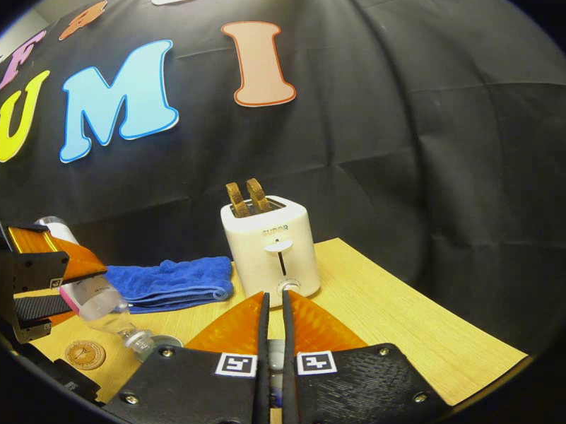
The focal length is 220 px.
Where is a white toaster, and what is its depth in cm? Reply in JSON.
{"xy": [270, 237], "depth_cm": 29.0}
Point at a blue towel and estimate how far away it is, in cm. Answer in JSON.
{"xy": [173, 286], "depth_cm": 36.3}
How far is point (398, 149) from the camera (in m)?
0.461
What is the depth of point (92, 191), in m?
0.416
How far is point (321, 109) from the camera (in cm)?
53.5
